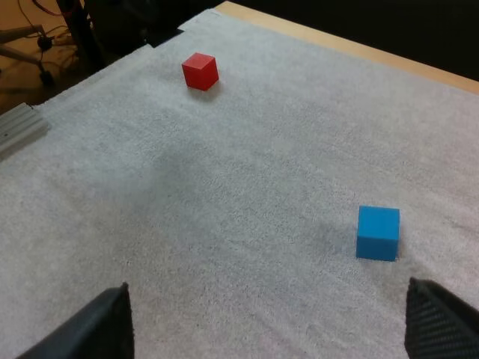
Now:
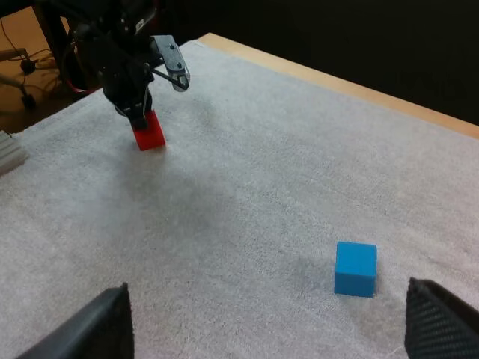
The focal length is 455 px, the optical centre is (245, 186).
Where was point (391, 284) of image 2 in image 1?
[413, 248]
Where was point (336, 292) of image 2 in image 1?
[358, 256]
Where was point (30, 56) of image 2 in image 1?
[46, 33]
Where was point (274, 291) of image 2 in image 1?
[295, 255]
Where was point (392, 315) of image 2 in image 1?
[415, 278]
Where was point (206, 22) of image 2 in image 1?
out of view
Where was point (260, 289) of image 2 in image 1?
[282, 253]
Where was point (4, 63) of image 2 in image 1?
[21, 40]
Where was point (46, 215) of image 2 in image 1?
[69, 184]
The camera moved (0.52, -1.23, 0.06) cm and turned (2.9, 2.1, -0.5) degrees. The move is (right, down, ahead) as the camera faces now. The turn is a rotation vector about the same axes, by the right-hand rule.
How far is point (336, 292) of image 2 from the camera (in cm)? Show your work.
In image 1: (358, 256)
Lens distortion: small
With the camera's turn undone = (358, 256) rotated by (-2.9, -2.1, 0.5) degrees = (341, 280)
Shift in y = 280 − 292 = -12 px
Pixels from centre = 280 − 186 = 94 px
Depth = (focal length × move down − pixels from centre × move ahead) / shift = (455 × (-1.23) − 94 × 0.06) / (-12) = (-559.65 − 5.64) / (-12) = -565.29 / (-12) = 47.1 cm
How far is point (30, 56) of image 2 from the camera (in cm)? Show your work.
In image 1: (46, 33)
Lens distortion: small
With the camera's turn undone = (46, 33) rotated by (-2.9, -2.1, 0.5) degrees = (30, 54)
Shift in y = 54 − 56 = -2 px, too small to triangulate
Depth by eye ≈ 247.9 cm
